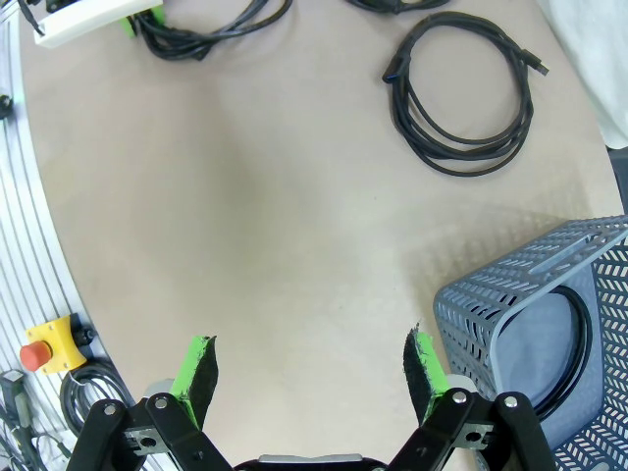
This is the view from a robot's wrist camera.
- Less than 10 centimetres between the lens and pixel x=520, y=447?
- Yes
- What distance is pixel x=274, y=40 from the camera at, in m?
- Looks like 0.291 metres.
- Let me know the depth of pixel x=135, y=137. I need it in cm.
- Roughly 29.0 centimetres from the viewpoint.
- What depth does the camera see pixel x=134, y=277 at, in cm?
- Maybe 29.7 centimetres.
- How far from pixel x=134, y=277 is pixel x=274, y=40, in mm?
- Roughly 254 millimetres.
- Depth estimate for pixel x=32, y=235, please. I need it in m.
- Around 0.430 metres.
